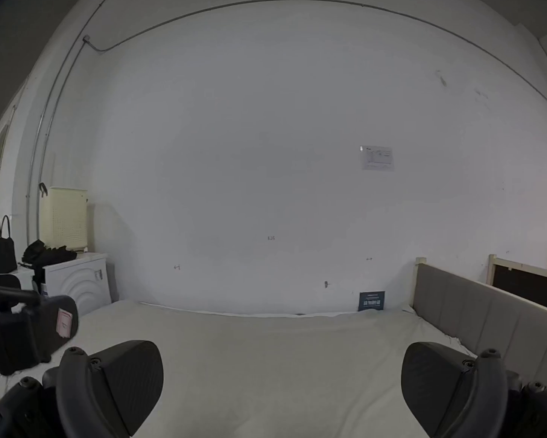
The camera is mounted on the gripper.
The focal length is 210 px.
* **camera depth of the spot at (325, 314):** 118 cm
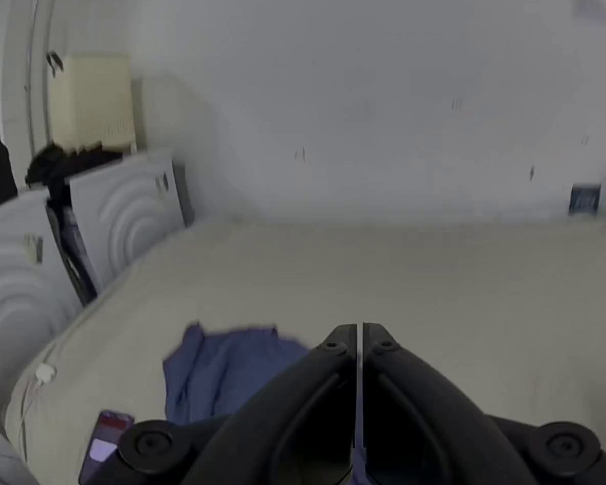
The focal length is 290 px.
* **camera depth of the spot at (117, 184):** 95 cm
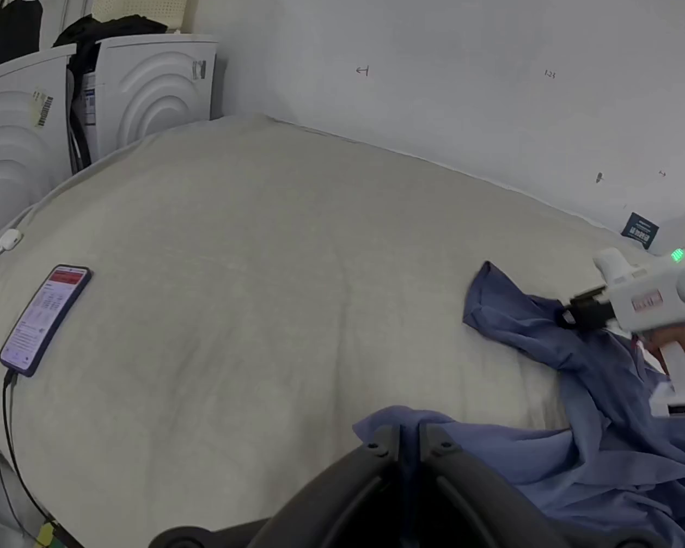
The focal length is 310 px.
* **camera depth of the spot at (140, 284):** 33 cm
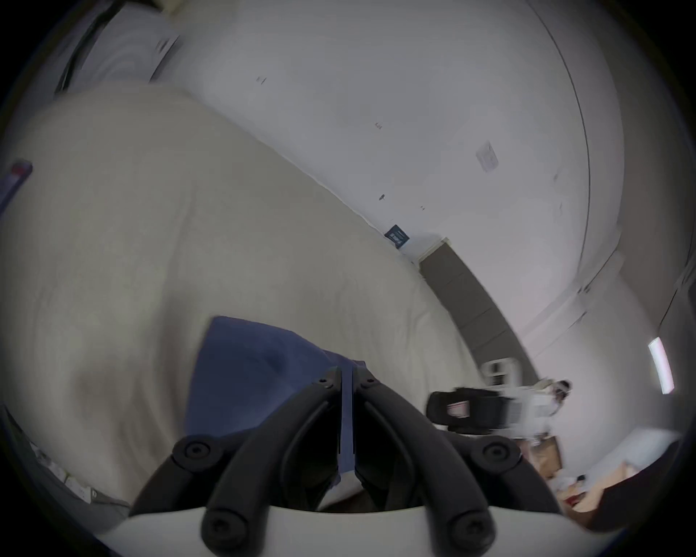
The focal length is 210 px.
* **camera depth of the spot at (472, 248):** 156 cm
